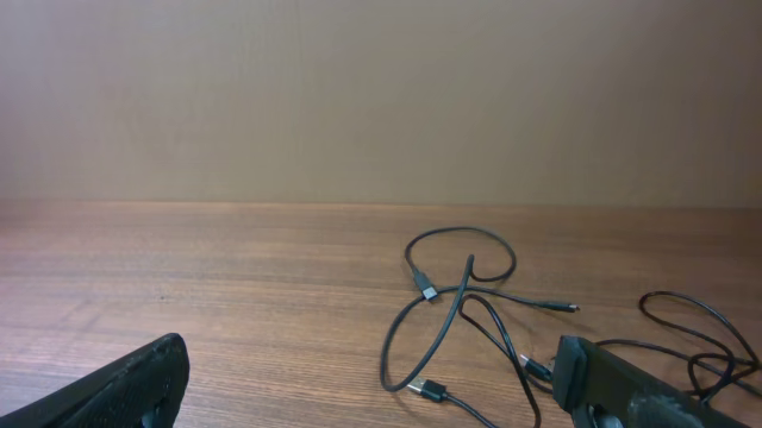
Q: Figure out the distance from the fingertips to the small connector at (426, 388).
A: The small connector at (426, 388) is 235 millimeters away.
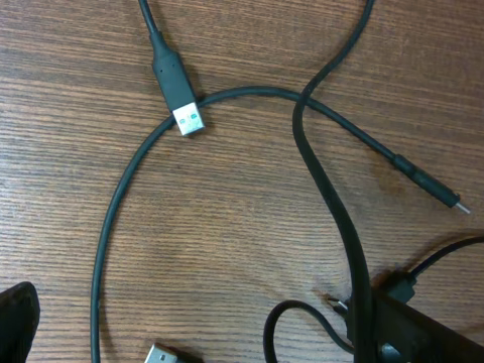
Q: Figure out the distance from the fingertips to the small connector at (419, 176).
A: The small connector at (419, 176) is 147 millimeters away.
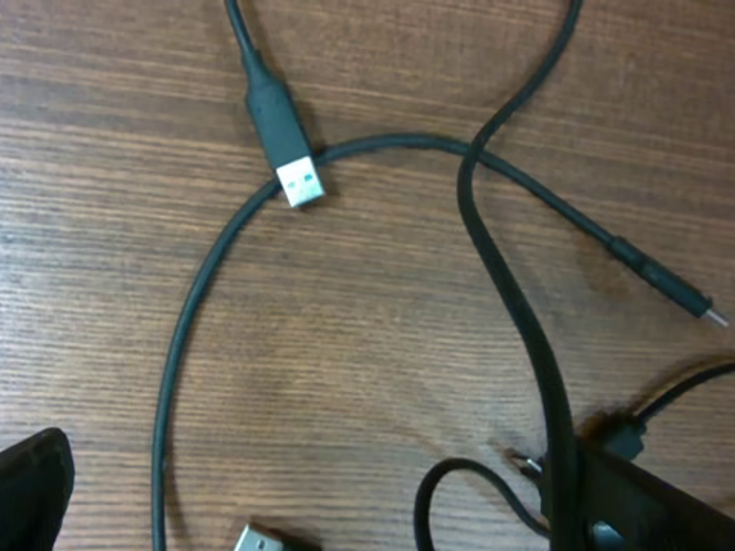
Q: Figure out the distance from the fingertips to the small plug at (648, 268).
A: The small plug at (648, 268) is 146 millimeters away.
